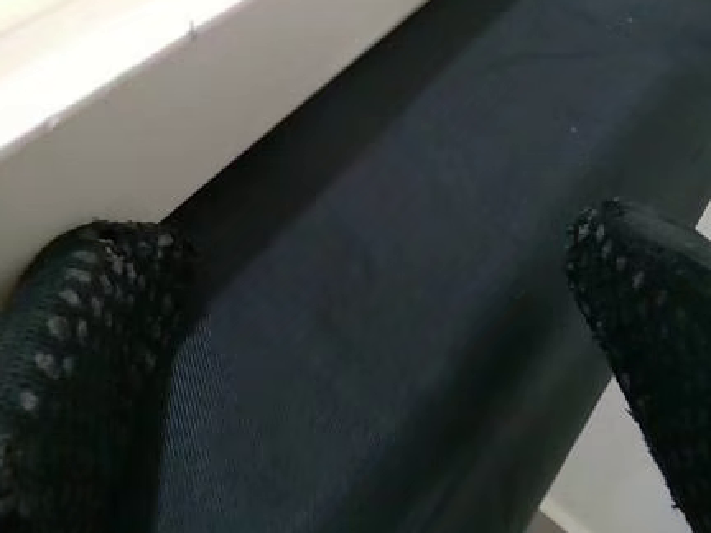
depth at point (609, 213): 3.6 inches.
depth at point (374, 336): 4.5 inches.
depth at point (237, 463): 3.7 inches.
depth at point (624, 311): 3.4 inches.
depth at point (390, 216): 5.0 inches.
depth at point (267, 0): 3.6 inches.
